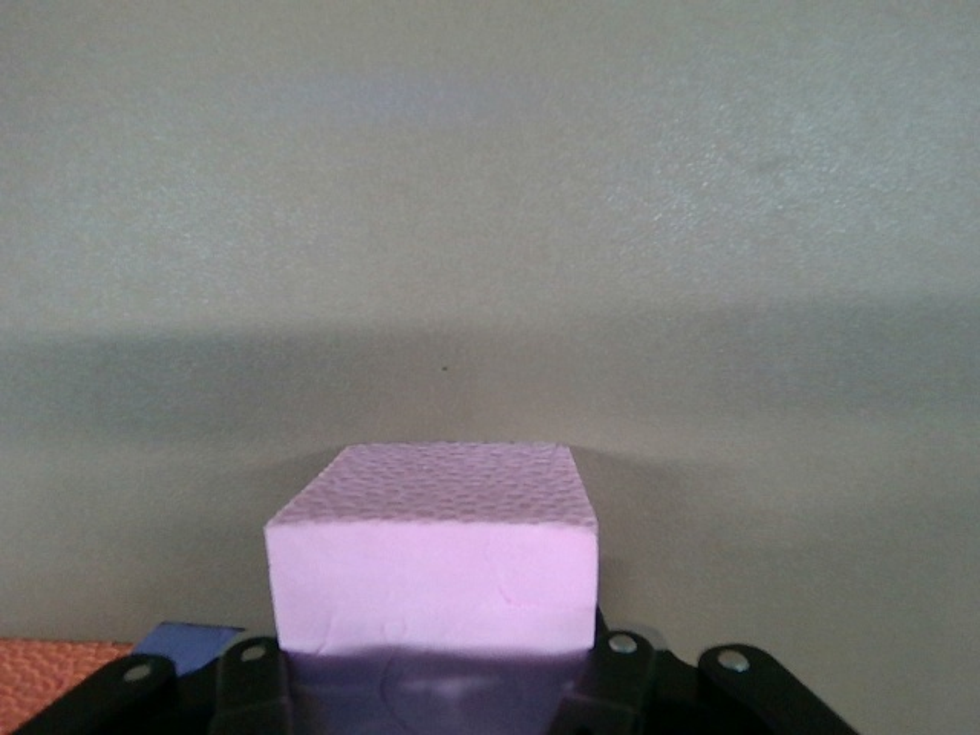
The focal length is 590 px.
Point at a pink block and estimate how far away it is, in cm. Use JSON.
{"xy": [431, 547], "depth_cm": 10.2}
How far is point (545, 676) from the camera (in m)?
0.11
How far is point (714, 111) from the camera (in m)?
0.15
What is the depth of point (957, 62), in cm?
14.5
